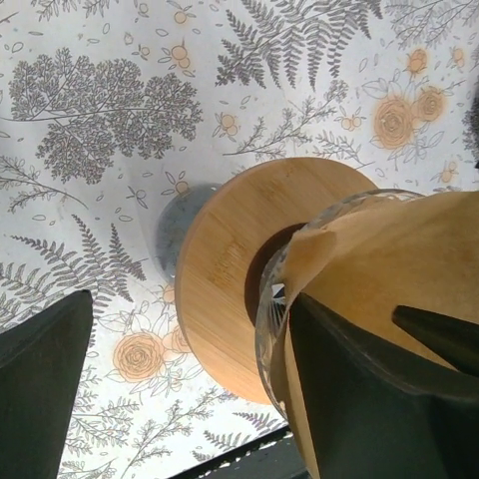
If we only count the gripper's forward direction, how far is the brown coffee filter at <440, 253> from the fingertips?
1.1 centimeters
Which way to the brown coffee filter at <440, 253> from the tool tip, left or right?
right
